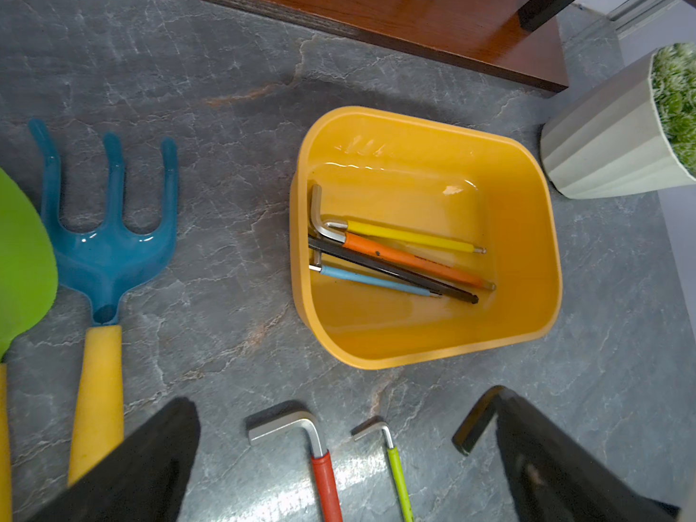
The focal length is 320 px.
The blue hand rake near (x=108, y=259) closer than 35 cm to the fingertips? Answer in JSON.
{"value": true}
